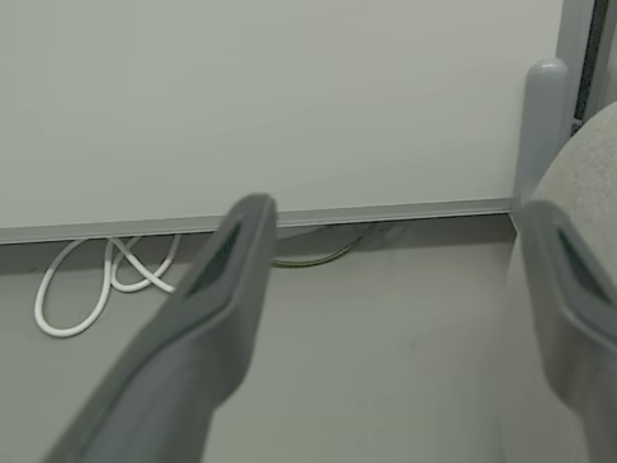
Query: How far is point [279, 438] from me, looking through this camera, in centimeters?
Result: About 55.6 centimeters.
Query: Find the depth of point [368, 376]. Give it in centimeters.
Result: About 59.5 centimeters.
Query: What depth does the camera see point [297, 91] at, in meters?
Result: About 0.576 meters.
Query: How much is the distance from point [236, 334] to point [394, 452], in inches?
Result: About 18.9 inches.
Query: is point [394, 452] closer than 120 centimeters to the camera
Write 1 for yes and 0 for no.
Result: 1
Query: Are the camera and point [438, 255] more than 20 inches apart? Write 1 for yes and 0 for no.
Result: 1
